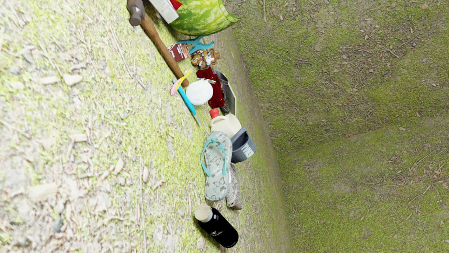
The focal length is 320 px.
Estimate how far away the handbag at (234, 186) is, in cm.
121.6
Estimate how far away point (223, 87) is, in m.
1.447
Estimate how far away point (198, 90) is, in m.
1.065
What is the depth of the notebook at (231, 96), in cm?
154.7
